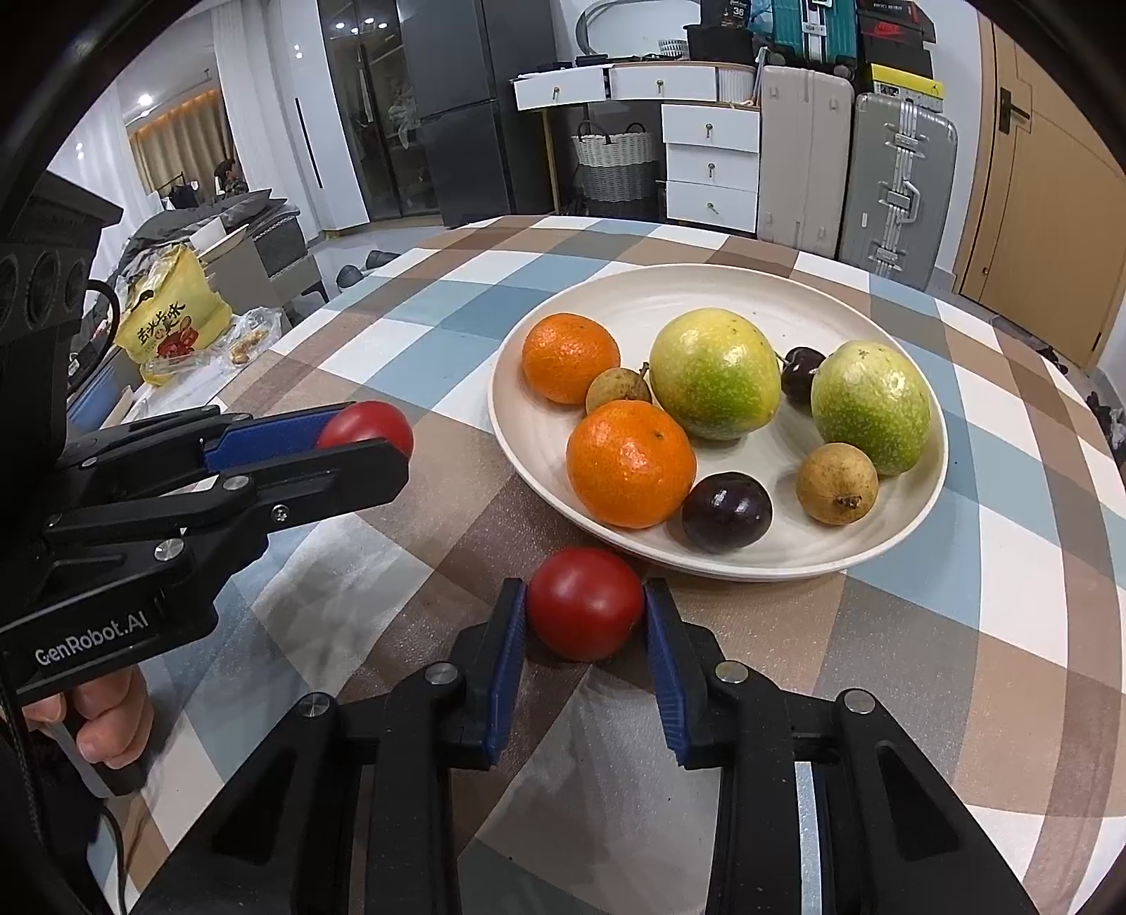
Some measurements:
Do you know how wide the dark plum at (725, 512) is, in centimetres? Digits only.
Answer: 2.8
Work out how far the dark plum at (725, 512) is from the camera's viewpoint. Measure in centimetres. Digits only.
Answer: 12.2
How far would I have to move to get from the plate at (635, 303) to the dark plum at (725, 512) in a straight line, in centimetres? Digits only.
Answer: 15.3
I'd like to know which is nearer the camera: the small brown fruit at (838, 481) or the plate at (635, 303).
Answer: small brown fruit
